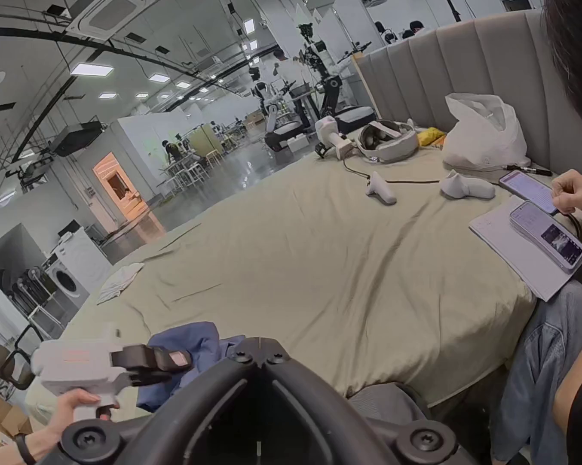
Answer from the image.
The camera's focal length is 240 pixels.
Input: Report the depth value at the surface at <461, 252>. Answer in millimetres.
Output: 359
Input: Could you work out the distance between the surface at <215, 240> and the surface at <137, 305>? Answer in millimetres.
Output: 375
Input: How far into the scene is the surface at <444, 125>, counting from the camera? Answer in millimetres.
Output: 696
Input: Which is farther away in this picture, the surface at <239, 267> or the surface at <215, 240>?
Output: surface at <215, 240>
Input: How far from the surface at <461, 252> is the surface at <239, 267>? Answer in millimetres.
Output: 516
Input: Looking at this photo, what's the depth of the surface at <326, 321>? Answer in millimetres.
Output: 383
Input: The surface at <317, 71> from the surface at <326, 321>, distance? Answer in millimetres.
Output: 2999
